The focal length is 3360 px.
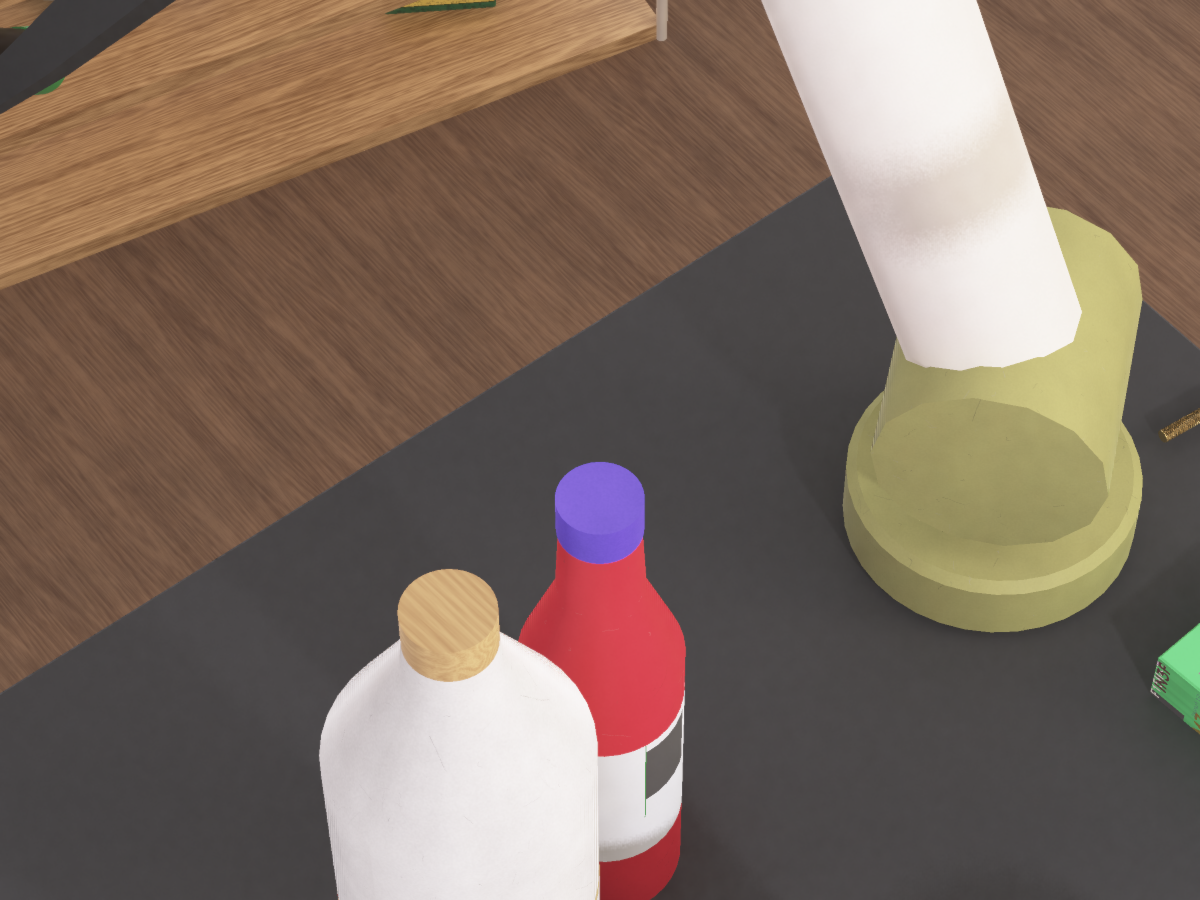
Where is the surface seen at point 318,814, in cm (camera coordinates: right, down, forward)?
(-11.0, 14.3, 131.6)

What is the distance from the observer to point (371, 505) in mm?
1405

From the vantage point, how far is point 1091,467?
127.5 cm

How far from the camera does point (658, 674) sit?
1177 mm

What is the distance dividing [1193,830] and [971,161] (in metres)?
0.294

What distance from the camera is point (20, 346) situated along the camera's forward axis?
2.442 meters

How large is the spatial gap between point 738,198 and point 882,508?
3.881 ft

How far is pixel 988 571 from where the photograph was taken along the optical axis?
1340 millimetres

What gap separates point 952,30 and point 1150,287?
1.342m

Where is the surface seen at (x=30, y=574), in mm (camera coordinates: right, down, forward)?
(-394, 86, 2322)

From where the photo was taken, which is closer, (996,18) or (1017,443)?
(1017,443)

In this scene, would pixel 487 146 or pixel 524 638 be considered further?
pixel 487 146

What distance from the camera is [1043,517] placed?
1307mm

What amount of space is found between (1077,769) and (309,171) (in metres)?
1.325

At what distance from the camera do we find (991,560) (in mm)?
1344

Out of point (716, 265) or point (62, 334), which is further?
point (62, 334)

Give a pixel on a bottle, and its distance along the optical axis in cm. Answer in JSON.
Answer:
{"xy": [460, 762], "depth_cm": 101.9}

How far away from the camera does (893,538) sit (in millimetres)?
1350
